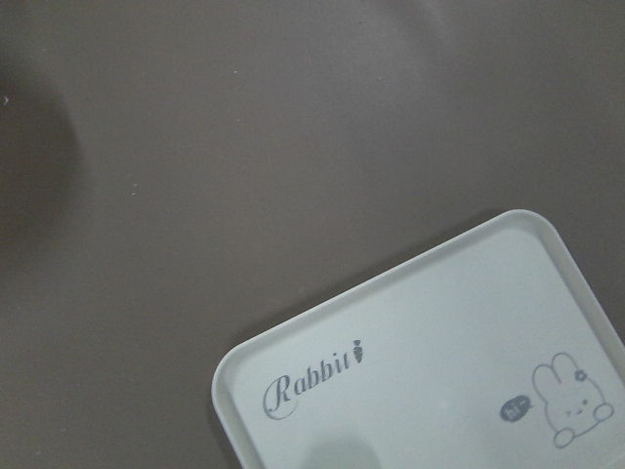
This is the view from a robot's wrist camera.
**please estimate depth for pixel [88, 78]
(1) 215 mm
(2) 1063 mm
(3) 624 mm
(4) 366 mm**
4

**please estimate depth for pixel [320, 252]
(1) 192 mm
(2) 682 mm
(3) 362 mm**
3

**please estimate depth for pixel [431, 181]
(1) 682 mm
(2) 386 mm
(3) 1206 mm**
2

